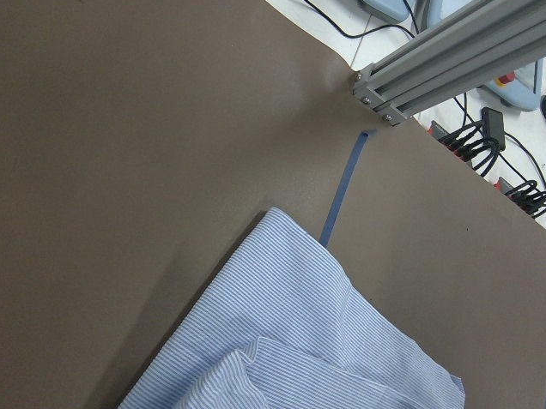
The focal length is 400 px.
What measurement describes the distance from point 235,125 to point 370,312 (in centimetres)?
21.8

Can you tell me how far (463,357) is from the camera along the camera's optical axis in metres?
0.448

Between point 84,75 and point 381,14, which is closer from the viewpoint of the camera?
point 84,75

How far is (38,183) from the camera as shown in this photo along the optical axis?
27.7cm

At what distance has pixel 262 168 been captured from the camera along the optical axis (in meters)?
0.363

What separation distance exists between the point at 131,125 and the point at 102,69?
0.048 metres

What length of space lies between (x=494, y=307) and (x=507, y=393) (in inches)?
4.01

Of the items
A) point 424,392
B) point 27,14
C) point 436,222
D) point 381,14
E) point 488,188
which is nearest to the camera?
point 27,14

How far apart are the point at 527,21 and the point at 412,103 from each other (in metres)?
0.131

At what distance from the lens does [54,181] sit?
282 mm

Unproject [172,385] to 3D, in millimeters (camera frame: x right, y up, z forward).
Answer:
(-72, -131, 289)

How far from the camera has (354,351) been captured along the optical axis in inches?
14.28

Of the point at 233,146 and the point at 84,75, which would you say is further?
the point at 233,146

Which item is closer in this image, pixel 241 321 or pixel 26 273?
pixel 26 273

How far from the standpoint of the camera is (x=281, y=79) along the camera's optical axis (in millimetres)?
387

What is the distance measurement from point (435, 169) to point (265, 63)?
238 mm

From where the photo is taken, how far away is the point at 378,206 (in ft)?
1.386

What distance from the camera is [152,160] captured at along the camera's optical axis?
1.041 feet

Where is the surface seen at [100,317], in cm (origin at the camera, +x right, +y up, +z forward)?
(-12.2, -8.0, 28.2)

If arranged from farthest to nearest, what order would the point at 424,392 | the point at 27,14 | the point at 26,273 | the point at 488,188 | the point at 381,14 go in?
the point at 381,14
the point at 488,188
the point at 424,392
the point at 27,14
the point at 26,273

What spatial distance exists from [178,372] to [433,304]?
285 mm

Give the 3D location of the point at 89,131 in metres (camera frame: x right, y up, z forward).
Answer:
(-0.137, 0.055, 0.299)

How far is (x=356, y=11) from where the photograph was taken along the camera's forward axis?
0.597 metres
